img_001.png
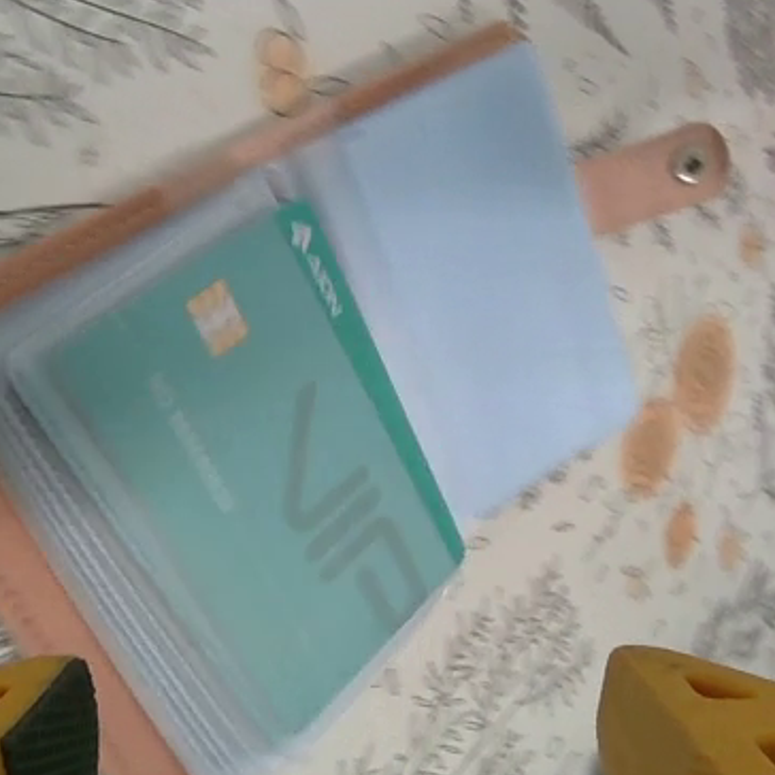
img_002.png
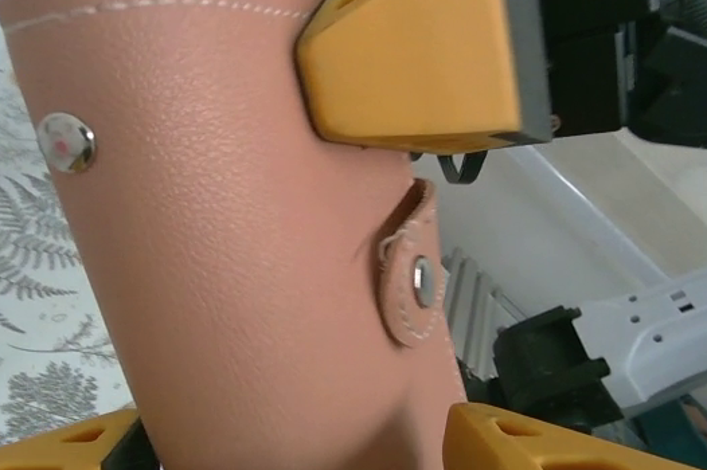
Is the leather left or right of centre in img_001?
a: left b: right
b: right
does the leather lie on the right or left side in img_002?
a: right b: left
b: left
